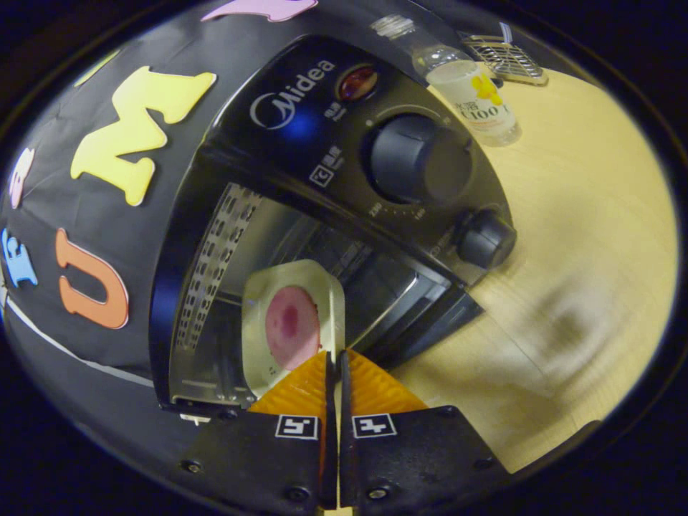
The depth gap between the spot at (x=461, y=316) and the farther spot at (x=267, y=359) is 35 millimeters.
The depth gap between the spot at (x=494, y=337) and the farther spot at (x=255, y=227) is 141 millimeters.
The depth gap between the spot at (x=371, y=134) and the farther spot at (x=239, y=231) is 98 millimeters.
The distance between the lens and the spot at (x=458, y=296) is 149 millimeters.
A string stretched from the spot at (x=494, y=337) to the spot at (x=461, y=316) would measure 34 millimeters.
As the crow flies, the spot at (x=255, y=227) to the spot at (x=371, y=134) is 250 millimeters.
